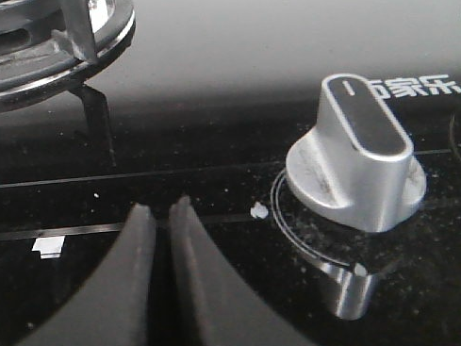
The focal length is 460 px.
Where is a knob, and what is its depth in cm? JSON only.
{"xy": [355, 156], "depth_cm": 12.8}
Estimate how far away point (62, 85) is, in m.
0.261
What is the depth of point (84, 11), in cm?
24.5
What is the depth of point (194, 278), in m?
0.081
